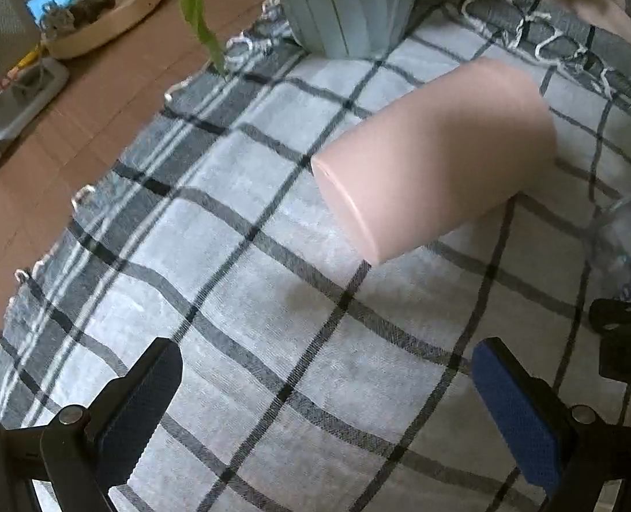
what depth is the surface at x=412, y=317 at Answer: 16.4 centimetres
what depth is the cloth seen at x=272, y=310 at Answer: 17.0 centimetres
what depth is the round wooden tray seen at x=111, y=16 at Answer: 27.3 centimetres
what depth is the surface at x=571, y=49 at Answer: 20.7 centimetres
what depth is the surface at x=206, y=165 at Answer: 20.4 centimetres
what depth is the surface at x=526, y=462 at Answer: 6.4 centimetres
